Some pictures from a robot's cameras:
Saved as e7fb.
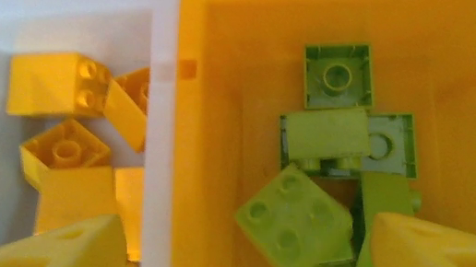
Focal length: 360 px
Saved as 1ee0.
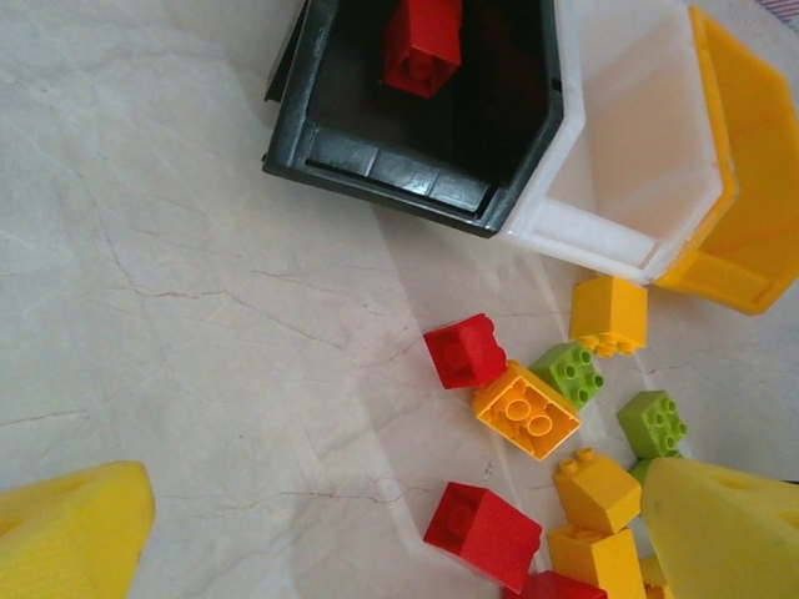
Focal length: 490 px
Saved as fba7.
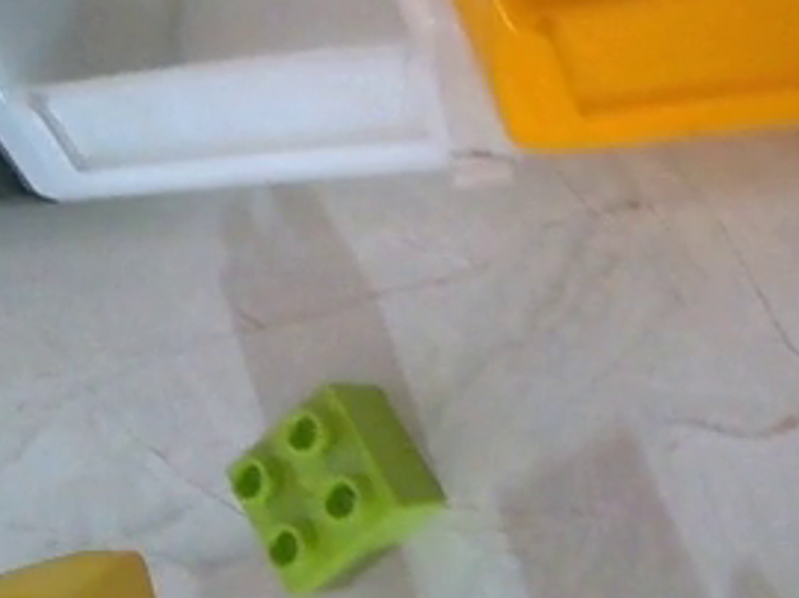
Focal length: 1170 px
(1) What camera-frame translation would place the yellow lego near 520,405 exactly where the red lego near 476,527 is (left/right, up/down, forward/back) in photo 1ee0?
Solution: left: 29 millimeters, down: 46 millimeters, back: 37 millimeters
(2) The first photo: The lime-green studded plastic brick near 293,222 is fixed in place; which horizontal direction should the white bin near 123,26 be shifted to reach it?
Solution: right
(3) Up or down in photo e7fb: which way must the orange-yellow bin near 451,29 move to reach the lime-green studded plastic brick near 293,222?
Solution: down
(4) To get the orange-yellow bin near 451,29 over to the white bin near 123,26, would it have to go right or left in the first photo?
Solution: left
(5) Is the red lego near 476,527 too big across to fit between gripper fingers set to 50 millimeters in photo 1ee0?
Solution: nope
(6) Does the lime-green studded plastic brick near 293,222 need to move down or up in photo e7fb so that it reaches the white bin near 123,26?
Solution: up
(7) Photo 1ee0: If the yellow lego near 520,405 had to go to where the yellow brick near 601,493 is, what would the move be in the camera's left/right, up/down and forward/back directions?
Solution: right: 46 millimeters, down: 49 millimeters, forward: 9 millimeters
